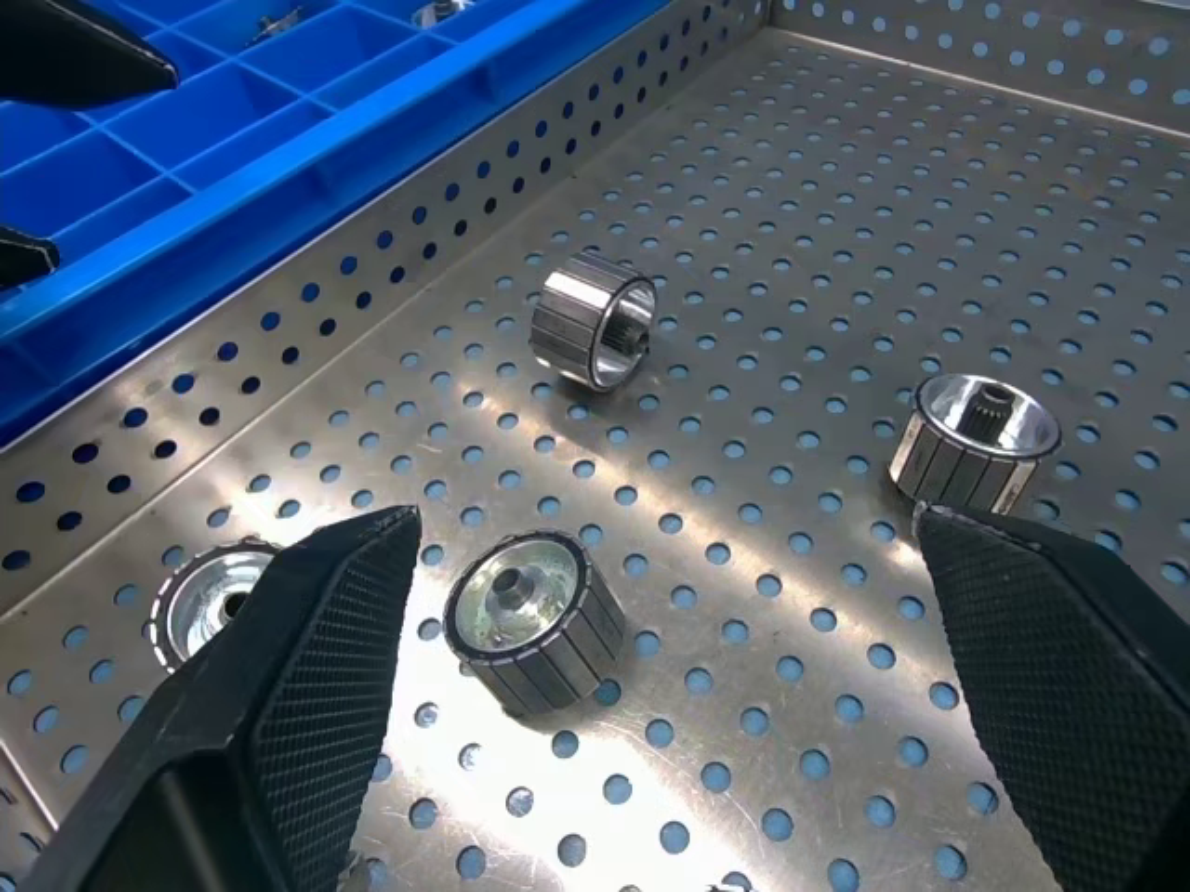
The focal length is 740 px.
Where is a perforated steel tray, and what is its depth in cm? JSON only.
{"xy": [852, 223], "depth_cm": 28.4}
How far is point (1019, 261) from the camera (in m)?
0.262
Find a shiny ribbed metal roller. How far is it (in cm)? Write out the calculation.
Pixel: (534, 621)
Edge pixels: (484, 554), (589, 694)
Span in pixels = √((589 − 484)² + (694 − 554)²) = 175 px
True span ≈ 4.2 cm
Depth = focal length × true span ÷ span in pixels = 740 × 4.2 ÷ 175 = 17.8 cm
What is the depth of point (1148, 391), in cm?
22.5
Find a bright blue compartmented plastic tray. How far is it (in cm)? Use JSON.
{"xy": [142, 175], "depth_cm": 27.5}
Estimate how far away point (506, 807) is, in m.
0.170
